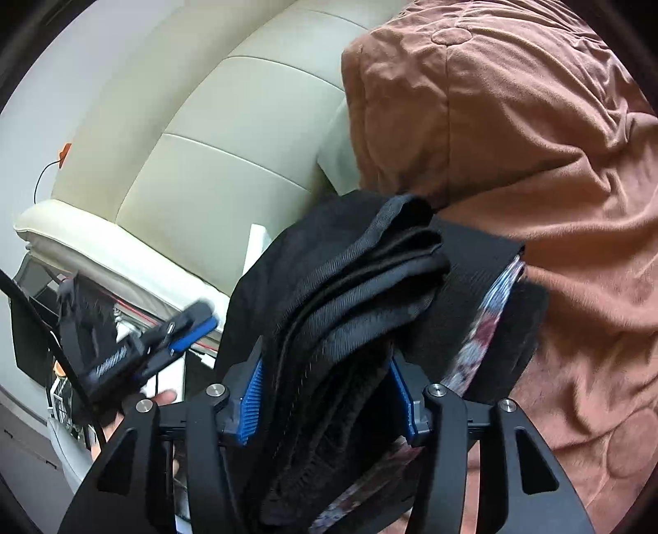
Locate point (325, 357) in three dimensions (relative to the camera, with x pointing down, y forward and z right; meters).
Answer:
(0.027, 0.085, -0.001)

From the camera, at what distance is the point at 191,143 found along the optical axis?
1.350 feet

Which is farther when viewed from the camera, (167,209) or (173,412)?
(167,209)

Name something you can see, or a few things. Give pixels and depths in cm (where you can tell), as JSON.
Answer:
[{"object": "patterned cloth", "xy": [490, 325]}, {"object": "bunched black pants", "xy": [354, 296], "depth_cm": 8.9}]

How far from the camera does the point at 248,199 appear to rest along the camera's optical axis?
43.4 centimetres

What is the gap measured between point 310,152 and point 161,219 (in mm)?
309

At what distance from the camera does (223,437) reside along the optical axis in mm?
60

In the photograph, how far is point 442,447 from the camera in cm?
5.0

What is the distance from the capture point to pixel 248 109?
41.9cm

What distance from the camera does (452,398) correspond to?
7.1cm

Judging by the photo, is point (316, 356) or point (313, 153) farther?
point (313, 153)

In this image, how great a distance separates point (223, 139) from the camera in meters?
0.415

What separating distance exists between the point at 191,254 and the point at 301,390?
1.368 ft

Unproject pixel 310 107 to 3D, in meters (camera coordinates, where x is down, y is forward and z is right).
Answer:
(-0.344, 0.437, -0.036)

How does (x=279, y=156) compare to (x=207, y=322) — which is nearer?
(x=207, y=322)

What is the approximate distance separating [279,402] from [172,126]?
56.7cm

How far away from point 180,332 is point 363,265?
0.168 metres

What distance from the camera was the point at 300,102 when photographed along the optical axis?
1.418 ft
